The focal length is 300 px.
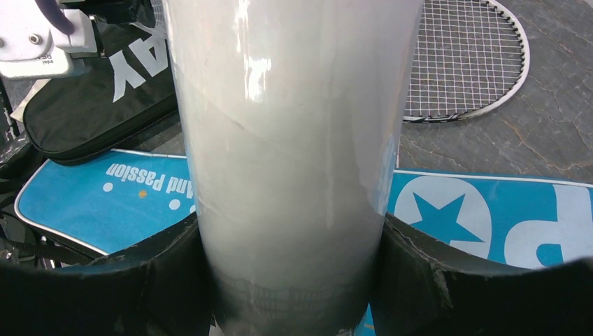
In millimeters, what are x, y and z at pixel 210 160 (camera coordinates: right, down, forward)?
(-21, -2, 74)

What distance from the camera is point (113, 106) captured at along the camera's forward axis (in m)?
0.344

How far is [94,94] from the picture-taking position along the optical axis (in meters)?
0.347

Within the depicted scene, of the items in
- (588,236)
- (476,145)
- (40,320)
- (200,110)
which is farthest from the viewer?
(476,145)

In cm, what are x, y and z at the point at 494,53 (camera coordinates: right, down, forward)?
(24.0, -13.9, 36.0)

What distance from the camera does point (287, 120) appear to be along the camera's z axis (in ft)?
0.211

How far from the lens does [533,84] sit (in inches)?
13.71

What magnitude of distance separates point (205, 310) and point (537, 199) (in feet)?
1.058

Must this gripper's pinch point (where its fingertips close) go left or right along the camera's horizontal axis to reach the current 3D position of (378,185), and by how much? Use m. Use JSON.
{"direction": "right", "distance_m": 0.024}

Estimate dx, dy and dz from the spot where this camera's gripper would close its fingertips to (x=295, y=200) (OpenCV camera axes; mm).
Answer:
(2, -9, -77)

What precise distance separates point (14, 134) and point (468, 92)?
22.61 inches

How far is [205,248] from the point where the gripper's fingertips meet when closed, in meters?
0.061

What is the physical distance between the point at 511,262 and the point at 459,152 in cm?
12.1

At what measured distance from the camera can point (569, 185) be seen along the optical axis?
0.947ft

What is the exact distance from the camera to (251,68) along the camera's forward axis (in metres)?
0.061

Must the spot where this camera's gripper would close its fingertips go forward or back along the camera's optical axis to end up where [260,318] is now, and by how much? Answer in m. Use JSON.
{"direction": "back", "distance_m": 0.058}

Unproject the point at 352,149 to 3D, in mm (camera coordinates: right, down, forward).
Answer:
(13, -5, 70)

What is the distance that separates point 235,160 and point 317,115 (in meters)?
0.022

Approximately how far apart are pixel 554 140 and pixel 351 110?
38.1 cm

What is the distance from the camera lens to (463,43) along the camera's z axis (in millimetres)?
367

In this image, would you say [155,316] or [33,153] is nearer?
[155,316]

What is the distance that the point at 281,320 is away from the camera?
0.090 metres

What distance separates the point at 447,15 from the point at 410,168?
0.213 metres

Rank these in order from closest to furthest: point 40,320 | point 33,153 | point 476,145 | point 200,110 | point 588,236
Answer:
point 40,320, point 200,110, point 588,236, point 476,145, point 33,153

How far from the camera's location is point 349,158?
0.234 feet

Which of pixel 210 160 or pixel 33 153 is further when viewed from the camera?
pixel 33 153

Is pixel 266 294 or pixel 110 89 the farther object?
pixel 110 89
